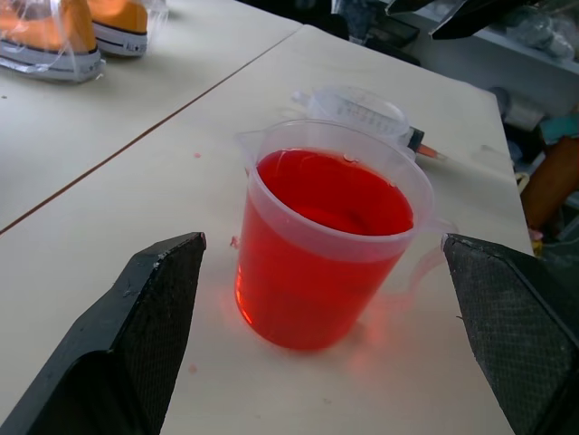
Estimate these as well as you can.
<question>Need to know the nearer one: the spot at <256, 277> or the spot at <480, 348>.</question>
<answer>the spot at <480, 348></answer>
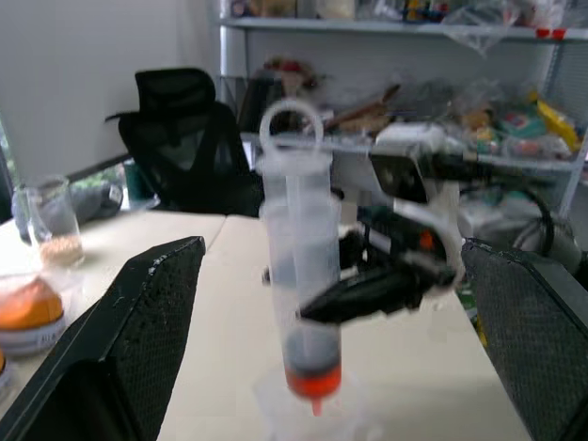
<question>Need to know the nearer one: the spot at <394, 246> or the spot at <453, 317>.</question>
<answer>the spot at <394, 246></answer>
